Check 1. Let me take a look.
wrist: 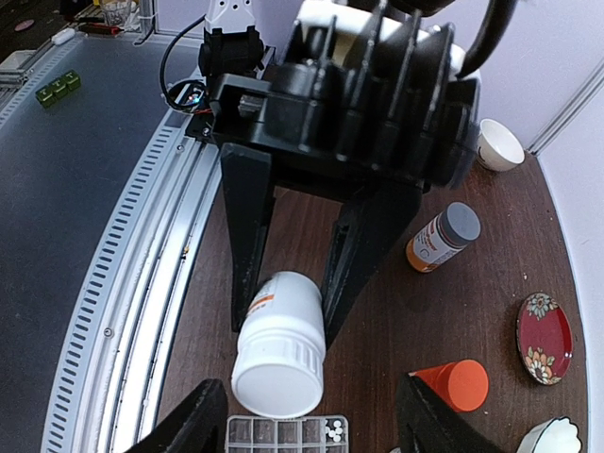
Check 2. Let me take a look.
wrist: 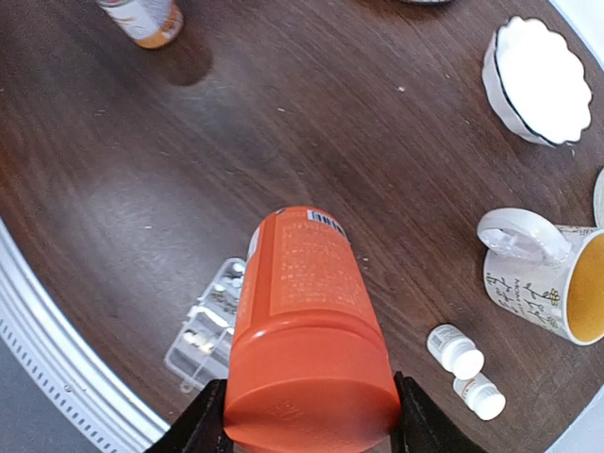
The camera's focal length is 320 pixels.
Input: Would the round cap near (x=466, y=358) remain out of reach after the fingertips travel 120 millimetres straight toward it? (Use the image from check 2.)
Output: yes
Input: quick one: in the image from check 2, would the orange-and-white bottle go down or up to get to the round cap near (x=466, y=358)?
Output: down
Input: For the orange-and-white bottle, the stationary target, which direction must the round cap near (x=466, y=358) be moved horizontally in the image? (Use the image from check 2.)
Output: left
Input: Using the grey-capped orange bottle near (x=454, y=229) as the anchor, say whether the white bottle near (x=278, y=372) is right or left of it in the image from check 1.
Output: left
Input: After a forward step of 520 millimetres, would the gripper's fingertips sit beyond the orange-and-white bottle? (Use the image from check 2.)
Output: yes
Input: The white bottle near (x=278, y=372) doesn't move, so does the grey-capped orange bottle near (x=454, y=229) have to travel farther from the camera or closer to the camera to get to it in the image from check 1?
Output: closer
